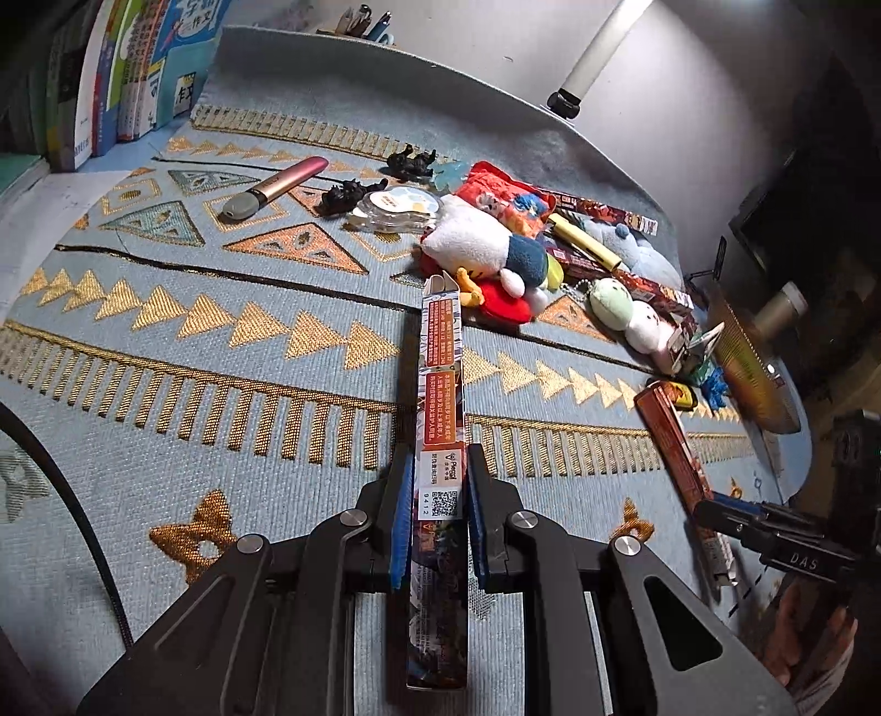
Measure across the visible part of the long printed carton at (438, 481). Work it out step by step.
Real span ≈ 1.6 cm
Opposite edges: (413, 481), (464, 481)
Apparent span = 464 - 413 = 51 px
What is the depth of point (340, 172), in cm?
24.2
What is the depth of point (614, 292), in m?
0.239
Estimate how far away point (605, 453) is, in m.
0.175
